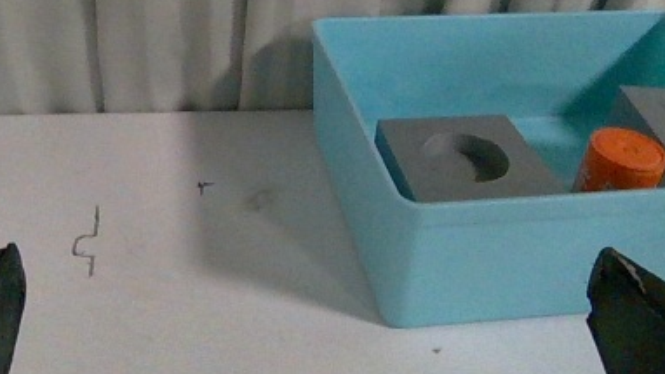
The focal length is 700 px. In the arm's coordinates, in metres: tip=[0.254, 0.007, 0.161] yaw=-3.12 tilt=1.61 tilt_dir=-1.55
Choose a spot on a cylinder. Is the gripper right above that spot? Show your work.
Cylinder: pixel (622, 160)
Going straight down, the gripper lands: below the picture
Offset right in the picture ≈ 0.239 m
Offset up in the picture ≈ 0.278 m
Picture right, in the arm's axes = (cos(yaw), sin(yaw)) = (cos(-3.12), sin(-3.12)) = (-1.000, -0.022)
Picture up, in the arm's axes = (-sin(yaw), cos(yaw)) = (0.022, -1.000)
Move = offset right · picture right + offset up · picture up = 0.239 · (-1.000, -0.022) + 0.278 · (0.022, -1.000) = (-0.233, -0.283) m
Target = tip + move = (0.254, 0.007) + (-0.233, -0.283) = (0.021, -0.276) m
Distance to move = √((-0.233)² + (-0.283)²) = 0.367 m
Lined up (within 0.02 m)? 0.367 ≥ 0.02, so no
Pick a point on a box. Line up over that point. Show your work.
Box: pixel (509, 246)
Going straight down, the gripper lands: below the picture
Offset right in the picture ≈ 0.151 m
Offset up in the picture ≈ 0.216 m
Picture right, in the arm's axes = (cos(yaw), sin(yaw)) = (cos(-3.12), sin(-3.12)) = (-1.000, -0.022)
Picture up, in the arm's axes = (-sin(yaw), cos(yaw)) = (0.022, -1.000)
Move = offset right · picture right + offset up · picture up = 0.151 · (-1.000, -0.022) + 0.216 · (0.022, -1.000) = (-0.146, -0.219) m
Target = tip + move = (0.254, 0.007) + (-0.146, -0.219) = (0.108, -0.212) m
Distance to move = √((-0.146)² + (-0.219)²) = 0.263 m
Lined up before the move (within 0.02 m)? 0.263 ≥ 0.02, so no
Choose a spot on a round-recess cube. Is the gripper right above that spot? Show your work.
Round-recess cube: pixel (470, 160)
Going straight down, the gripper lands: below the picture
Offset right in the picture ≈ 0.155 m
Offset up in the picture ≈ 0.300 m
Picture right, in the arm's axes = (cos(yaw), sin(yaw)) = (cos(-3.12), sin(-3.12)) = (-1.000, -0.022)
Picture up, in the arm's axes = (-sin(yaw), cos(yaw)) = (0.022, -1.000)
Move = offset right · picture right + offset up · picture up = 0.155 · (-1.000, -0.022) + 0.300 · (0.022, -1.000) = (-0.148, -0.303) m
Target = tip + move = (0.254, 0.007) + (-0.148, -0.303) = (0.106, -0.296) m
Distance to move = √((-0.148)² + (-0.303)²) = 0.337 m
Lined up (within 0.02 m)? 0.337 ≥ 0.02, so no
